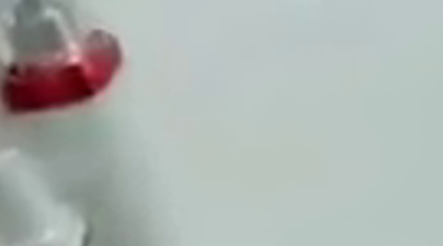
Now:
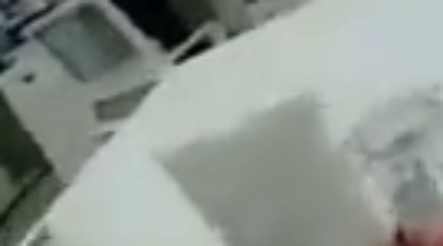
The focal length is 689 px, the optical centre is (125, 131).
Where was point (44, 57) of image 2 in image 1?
out of view
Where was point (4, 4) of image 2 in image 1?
out of view
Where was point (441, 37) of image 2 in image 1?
out of view
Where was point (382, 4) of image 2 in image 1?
out of view
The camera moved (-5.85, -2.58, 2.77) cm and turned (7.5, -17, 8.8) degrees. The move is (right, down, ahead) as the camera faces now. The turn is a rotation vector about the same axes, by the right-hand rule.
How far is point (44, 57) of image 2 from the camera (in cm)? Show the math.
In image 1: out of view, so can't triangulate
Depth by eye ≈ 307.9 cm
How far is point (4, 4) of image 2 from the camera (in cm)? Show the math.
In image 1: out of view, so can't triangulate
Depth by eye ≈ 513.0 cm
